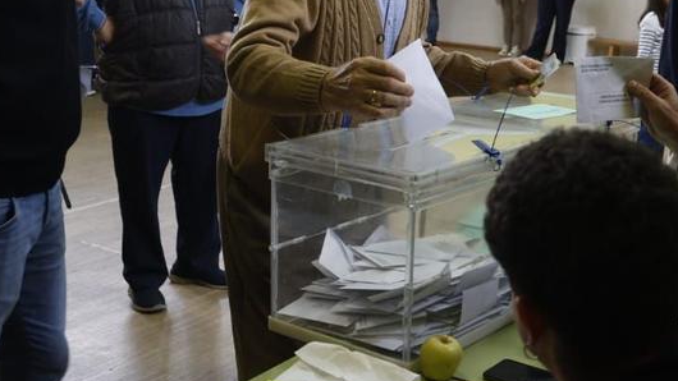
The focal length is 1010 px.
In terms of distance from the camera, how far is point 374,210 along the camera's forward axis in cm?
195

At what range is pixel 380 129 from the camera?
2094 millimetres

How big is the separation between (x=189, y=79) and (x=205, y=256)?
83 centimetres

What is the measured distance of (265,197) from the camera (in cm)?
222

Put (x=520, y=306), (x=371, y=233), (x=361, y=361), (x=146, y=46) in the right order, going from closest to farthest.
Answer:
1. (x=520, y=306)
2. (x=361, y=361)
3. (x=371, y=233)
4. (x=146, y=46)

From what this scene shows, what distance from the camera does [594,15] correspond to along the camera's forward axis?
11.5m

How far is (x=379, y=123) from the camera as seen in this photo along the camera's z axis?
7.02ft

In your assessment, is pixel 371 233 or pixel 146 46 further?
pixel 146 46

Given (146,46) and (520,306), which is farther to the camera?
(146,46)

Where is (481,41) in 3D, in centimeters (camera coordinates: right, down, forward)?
(176, -184, 1226)

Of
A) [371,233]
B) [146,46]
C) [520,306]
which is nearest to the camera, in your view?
[520,306]

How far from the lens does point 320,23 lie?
2141 millimetres

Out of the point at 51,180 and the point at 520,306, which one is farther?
the point at 51,180

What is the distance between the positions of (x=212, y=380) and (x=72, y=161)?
3192mm

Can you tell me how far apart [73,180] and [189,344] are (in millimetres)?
2402

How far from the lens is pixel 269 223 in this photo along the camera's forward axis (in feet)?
7.34

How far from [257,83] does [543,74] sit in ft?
2.19

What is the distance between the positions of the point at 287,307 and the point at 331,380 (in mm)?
320

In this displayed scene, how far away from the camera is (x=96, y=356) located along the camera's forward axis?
3632 millimetres

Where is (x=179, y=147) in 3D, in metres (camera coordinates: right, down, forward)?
(-0.64, -0.18, 4.12)

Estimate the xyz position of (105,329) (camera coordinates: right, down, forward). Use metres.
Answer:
(-0.86, 0.51, 3.85)

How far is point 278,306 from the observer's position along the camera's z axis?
2014mm

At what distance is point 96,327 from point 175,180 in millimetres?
714
